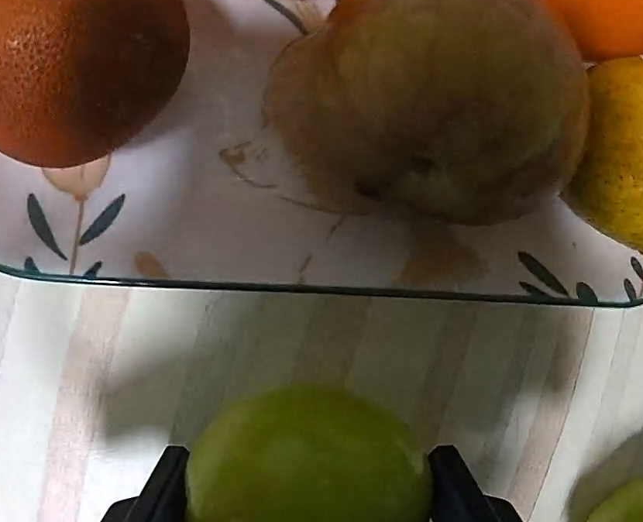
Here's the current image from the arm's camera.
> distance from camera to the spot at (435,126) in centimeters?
I'd say 8.1 cm.
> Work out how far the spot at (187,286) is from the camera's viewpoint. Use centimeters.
Roughly 10.0 cm.
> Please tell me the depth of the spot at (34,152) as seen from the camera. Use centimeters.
Roughly 8.6 cm from the viewpoint.
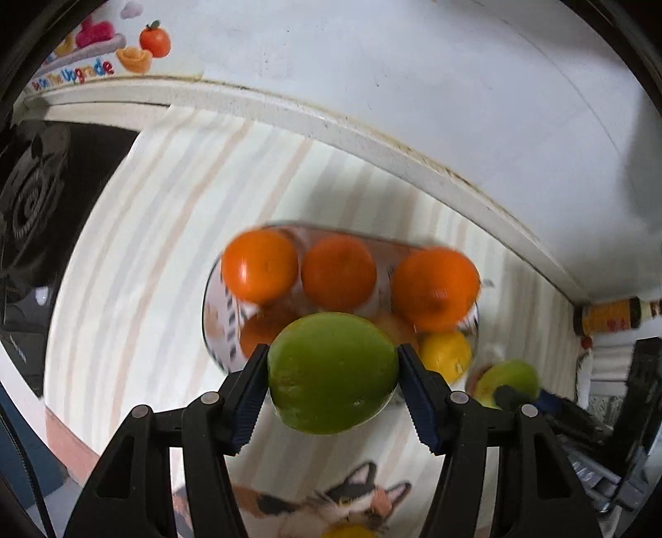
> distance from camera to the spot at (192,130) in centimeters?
I'd say 24.4 cm.
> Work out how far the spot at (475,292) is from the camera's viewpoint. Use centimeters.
Roughly 19.9 cm.
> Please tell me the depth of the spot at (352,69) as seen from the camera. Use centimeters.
Roughly 17.6 cm from the viewpoint.
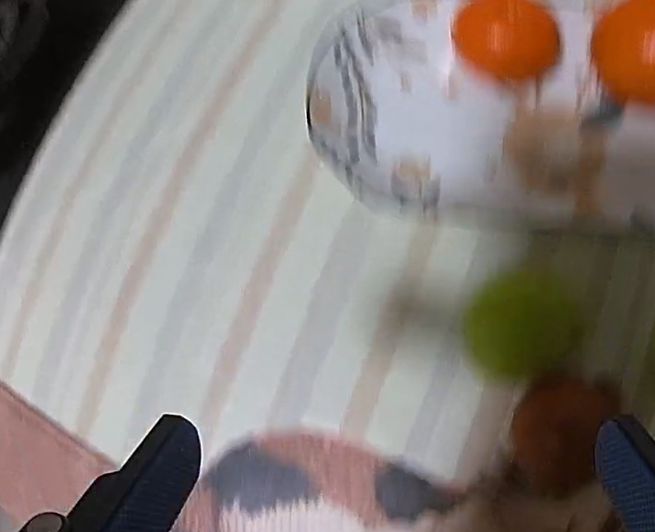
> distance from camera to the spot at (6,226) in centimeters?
I'd say 34.3 cm.
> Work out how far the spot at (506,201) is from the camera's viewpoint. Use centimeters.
Roughly 25.2 cm.
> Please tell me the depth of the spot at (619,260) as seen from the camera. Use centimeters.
Roughly 24.9 cm from the viewpoint.
